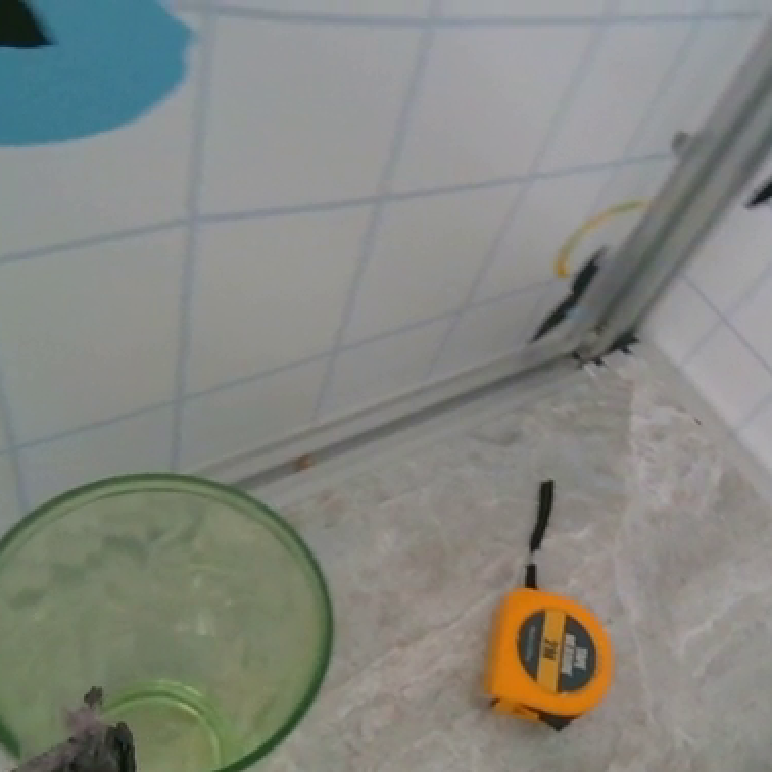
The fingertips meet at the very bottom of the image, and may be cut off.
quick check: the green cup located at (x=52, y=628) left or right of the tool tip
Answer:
Left.
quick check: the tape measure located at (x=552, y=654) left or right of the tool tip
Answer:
Right.
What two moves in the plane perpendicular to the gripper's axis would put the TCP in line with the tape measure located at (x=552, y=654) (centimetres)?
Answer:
1.9 centimetres to the right / 16.2 centimetres down.
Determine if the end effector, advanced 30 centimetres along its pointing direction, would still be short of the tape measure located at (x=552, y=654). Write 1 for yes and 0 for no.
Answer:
0
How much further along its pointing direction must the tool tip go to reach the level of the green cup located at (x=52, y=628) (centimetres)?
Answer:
Around 10.9 centimetres.
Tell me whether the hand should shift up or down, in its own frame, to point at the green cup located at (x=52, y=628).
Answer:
Down.
